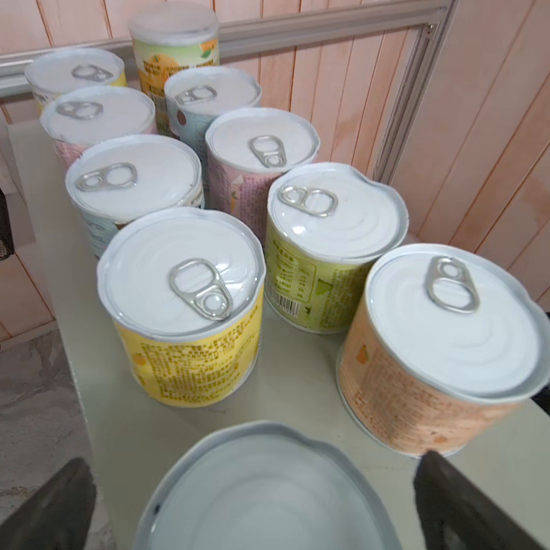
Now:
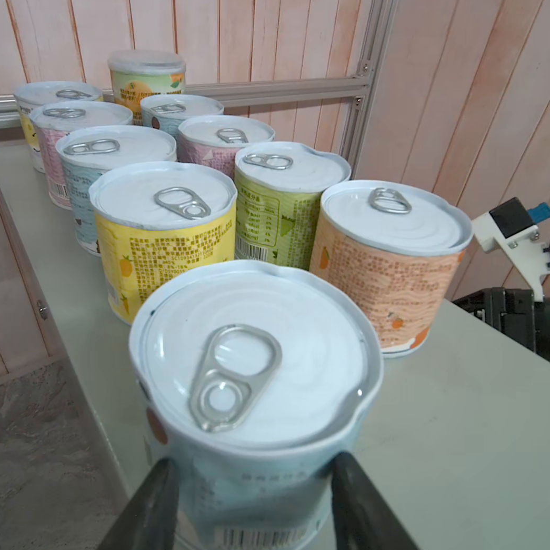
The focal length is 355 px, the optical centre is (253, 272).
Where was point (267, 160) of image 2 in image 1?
[306, 198]
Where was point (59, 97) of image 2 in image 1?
[75, 77]
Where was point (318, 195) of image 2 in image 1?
[363, 267]
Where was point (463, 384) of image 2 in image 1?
[506, 505]
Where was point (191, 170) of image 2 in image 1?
[215, 224]
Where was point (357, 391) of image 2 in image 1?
moved
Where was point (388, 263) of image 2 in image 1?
[439, 401]
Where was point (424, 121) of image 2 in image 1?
[511, 59]
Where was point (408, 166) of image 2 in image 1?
[481, 114]
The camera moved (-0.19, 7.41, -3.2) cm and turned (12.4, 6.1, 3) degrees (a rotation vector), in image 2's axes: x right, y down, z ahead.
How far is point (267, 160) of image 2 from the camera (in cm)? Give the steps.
Same point in image 1: (306, 198)
Lens distortion: small, but non-square pixels can throw off triangulation
Estimated depth ≈ 23.5 cm
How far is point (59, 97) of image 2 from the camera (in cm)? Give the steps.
Same point in image 1: (75, 77)
Lens distortion: small, but non-square pixels can throw off triangulation
Estimated depth ≈ 32.1 cm
